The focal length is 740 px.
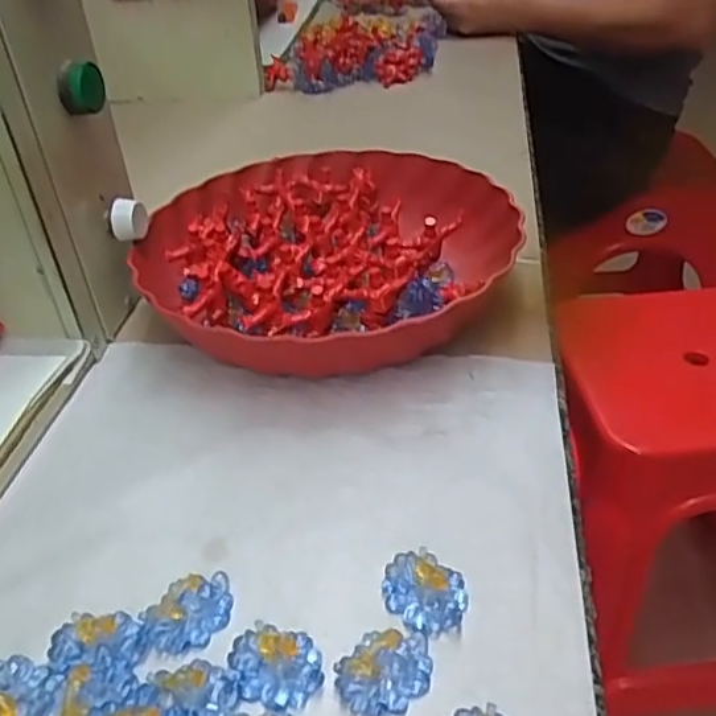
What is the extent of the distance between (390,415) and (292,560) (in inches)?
4.00

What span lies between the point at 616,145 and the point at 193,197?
2.672 ft

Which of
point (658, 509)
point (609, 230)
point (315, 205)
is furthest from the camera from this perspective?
point (609, 230)

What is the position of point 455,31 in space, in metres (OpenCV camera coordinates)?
(0.125, -0.421, 0.959)

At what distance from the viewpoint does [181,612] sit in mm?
304

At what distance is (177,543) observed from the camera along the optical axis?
1.097 ft

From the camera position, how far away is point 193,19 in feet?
2.558

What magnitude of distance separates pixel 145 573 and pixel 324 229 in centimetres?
24.1

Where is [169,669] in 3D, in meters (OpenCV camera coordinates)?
(-0.072, 0.119, 0.285)

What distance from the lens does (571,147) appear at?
115.0cm

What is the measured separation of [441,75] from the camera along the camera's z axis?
86.7cm

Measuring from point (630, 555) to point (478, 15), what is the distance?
25.74 inches

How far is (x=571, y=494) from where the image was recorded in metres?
0.343

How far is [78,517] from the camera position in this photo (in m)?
0.349

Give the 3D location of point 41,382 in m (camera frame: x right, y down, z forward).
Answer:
(-0.172, 0.013, 0.404)

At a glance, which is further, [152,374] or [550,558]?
[152,374]

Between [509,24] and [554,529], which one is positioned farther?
[509,24]

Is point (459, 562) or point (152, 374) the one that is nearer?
point (459, 562)

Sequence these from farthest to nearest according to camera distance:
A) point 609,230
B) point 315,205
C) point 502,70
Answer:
point 609,230
point 502,70
point 315,205

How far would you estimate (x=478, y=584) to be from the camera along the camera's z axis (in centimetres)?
30.5

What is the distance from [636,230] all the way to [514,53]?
1.228 feet

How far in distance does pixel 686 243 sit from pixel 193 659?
106.3 centimetres

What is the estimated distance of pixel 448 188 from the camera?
0.522 metres
